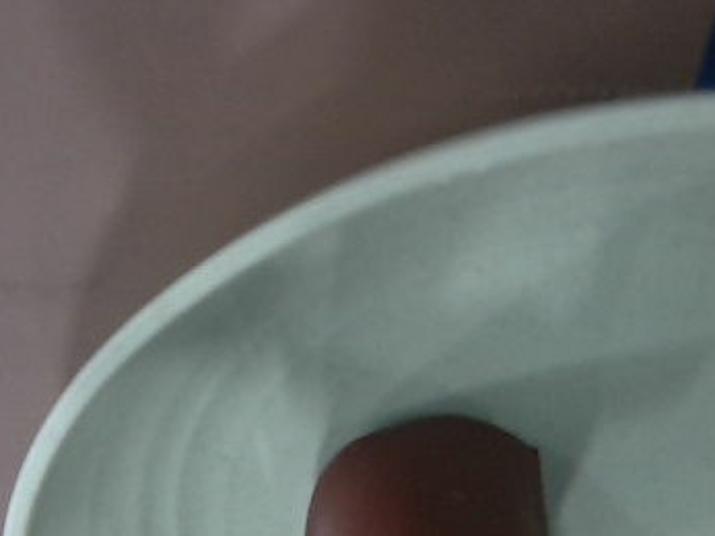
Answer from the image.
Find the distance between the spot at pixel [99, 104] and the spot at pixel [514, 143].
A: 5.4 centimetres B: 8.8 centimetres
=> A
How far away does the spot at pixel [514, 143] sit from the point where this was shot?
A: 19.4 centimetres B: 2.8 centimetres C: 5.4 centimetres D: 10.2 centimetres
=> D
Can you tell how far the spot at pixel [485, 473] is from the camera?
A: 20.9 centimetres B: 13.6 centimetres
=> B
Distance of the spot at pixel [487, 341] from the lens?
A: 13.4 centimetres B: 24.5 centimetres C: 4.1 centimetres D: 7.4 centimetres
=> A
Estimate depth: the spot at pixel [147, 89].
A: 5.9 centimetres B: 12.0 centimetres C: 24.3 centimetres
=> B
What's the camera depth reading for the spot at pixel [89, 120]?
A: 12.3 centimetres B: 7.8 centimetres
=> A
